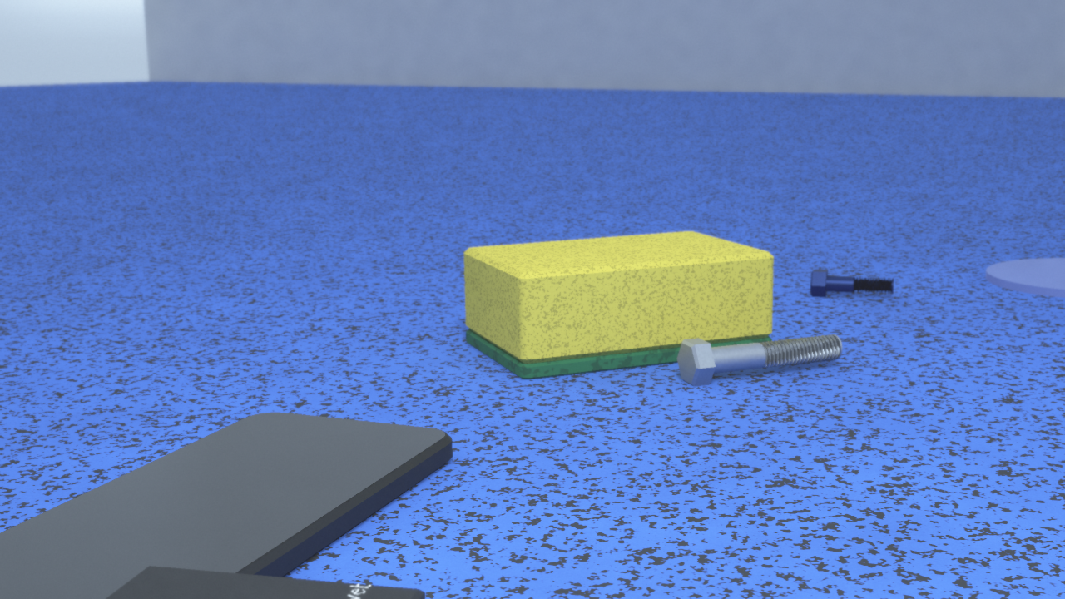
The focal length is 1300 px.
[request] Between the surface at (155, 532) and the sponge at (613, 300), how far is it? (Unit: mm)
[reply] 221 mm
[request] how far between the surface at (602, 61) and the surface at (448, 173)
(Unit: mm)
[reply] 2238 mm
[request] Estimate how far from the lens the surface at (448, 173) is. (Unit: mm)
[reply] 1266 mm
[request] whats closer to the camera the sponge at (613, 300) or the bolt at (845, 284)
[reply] the sponge
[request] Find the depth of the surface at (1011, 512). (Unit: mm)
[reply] 341 mm
